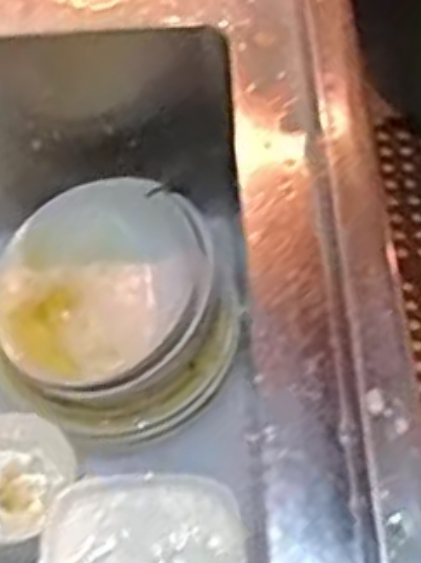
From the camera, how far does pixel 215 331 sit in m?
1.052

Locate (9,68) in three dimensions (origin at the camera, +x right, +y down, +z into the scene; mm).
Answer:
(-203, -214, 1052)

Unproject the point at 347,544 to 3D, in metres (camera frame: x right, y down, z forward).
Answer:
(0.086, 0.164, 0.712)

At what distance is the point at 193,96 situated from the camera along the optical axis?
105.9 cm

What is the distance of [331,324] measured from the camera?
30.14 inches

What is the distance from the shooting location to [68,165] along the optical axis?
1.104 meters

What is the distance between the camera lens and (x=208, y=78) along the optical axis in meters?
1.042

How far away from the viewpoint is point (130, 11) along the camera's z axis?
0.948 metres

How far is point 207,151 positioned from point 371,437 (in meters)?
0.475

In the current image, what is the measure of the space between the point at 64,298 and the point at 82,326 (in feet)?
0.108

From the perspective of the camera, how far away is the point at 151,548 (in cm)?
85.3

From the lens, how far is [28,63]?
1.047 meters

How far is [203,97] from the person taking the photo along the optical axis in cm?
105.9

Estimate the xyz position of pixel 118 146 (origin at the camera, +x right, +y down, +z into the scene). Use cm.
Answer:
(-9.5, -14.0, 109.4)

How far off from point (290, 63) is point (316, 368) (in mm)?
258
